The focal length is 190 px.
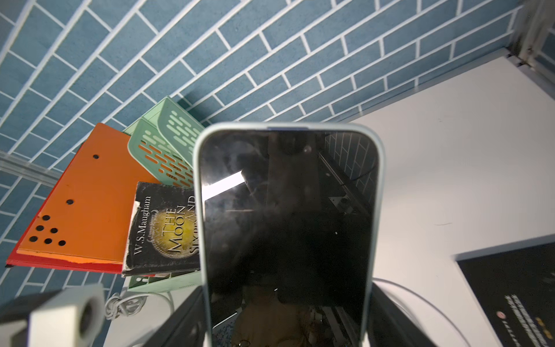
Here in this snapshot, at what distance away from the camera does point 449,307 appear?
0.865ft

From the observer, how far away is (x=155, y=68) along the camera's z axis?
0.384 m

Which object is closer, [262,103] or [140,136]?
[140,136]

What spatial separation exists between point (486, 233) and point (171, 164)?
0.562 m

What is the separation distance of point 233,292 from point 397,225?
340 millimetres

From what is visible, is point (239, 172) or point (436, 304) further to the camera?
point (436, 304)

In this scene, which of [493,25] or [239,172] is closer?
[239,172]

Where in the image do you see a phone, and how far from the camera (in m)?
(288, 229), 0.083 m

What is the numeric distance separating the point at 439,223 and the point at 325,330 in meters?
0.324

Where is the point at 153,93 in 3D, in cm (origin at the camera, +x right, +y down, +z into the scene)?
(-27.8, -17.6, 42.4)

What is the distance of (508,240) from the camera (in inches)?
10.45

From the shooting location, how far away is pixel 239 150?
0.076m

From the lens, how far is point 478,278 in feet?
0.839

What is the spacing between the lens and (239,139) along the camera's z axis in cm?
7.5

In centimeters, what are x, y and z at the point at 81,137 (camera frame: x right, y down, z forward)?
(-51.9, -10.2, 50.6)

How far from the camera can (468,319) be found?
25.0 centimetres

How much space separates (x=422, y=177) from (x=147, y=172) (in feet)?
1.765

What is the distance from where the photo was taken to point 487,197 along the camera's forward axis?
11.66 inches
